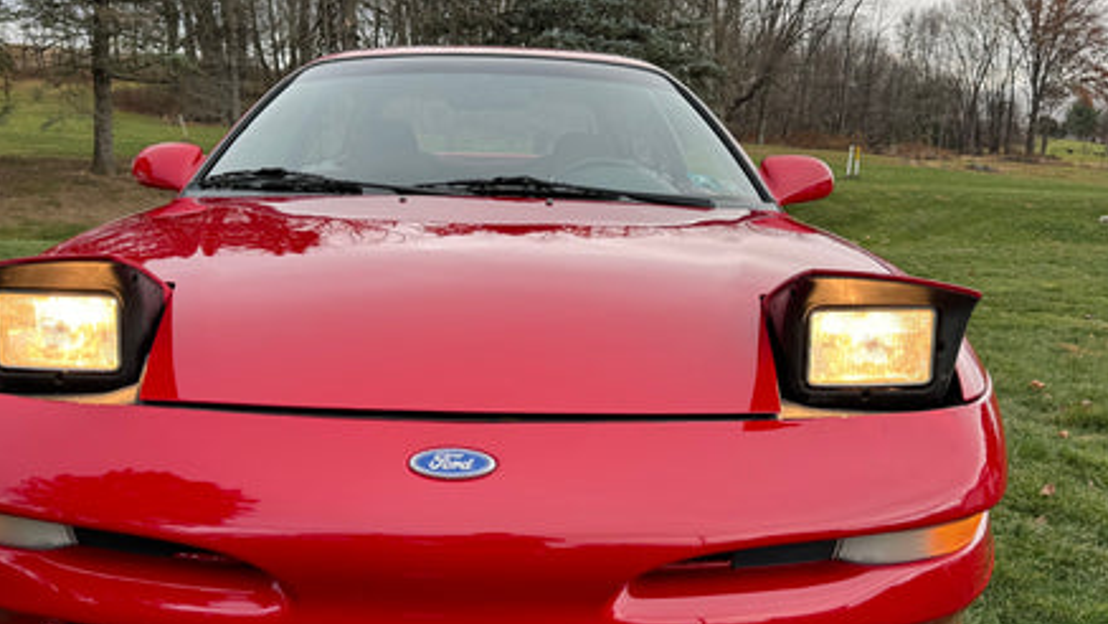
Input: Is the spot at [57, 577] nearer than 10 feet to the camera or not? Return JSON.
Output: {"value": true}
Input: Are the camera and the yellow headlight lens at [870, 348] separated by more than 2 feet? Return JSON.
Output: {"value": true}
Input: Please determine whether the black headlight housing at [82, 295] is closer to the camera than the windshield. Return JSON.
Output: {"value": true}
